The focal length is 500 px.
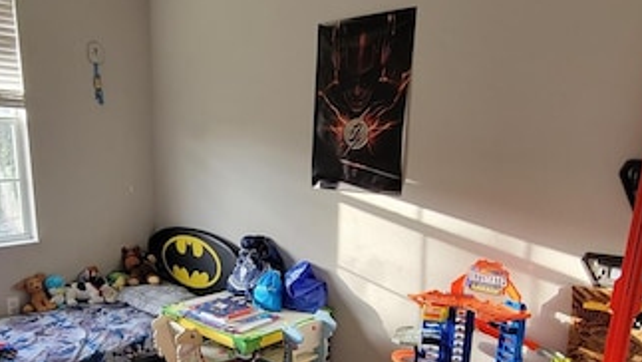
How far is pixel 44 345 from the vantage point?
7.73ft

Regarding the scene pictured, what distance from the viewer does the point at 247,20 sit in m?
3.05

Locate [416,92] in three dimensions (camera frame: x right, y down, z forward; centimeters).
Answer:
(41, -38, 247)

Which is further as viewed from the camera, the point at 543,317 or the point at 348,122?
the point at 348,122

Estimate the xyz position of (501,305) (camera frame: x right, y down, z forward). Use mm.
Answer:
(685, 495, 2022)

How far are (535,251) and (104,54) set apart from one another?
2.82m

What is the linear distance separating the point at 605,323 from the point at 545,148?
0.70 m

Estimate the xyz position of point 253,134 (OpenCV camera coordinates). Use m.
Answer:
(-0.43, -0.27, 3.05)

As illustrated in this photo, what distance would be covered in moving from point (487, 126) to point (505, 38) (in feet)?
1.12

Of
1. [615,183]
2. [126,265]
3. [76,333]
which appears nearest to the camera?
[615,183]

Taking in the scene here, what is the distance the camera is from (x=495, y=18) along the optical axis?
7.42 ft

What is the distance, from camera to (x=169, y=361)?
2465 mm

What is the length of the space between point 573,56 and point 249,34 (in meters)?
1.69

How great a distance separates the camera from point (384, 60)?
254cm

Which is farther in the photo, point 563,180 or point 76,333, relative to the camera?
point 76,333

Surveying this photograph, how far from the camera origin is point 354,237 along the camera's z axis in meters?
2.68

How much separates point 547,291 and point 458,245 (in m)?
0.40

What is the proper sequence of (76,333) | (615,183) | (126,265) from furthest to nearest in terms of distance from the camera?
(126,265)
(76,333)
(615,183)

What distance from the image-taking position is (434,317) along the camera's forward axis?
2.07 meters

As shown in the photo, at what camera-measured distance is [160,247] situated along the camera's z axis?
352 centimetres

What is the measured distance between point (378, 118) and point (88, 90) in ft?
6.39

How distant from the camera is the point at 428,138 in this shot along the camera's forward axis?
2441 millimetres

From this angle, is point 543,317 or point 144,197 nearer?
point 543,317
